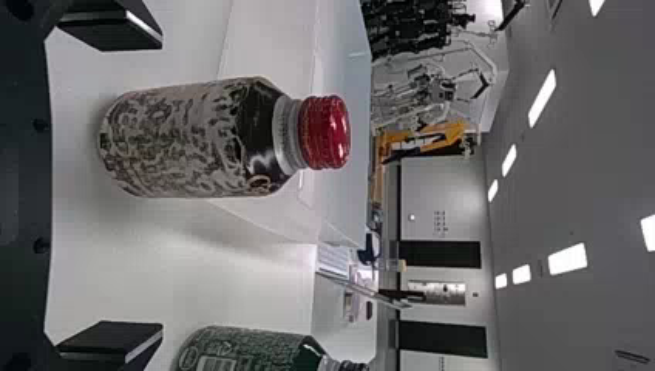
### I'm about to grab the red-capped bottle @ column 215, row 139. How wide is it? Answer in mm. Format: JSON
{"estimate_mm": 58}

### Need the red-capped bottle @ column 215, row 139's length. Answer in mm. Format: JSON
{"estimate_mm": 132}

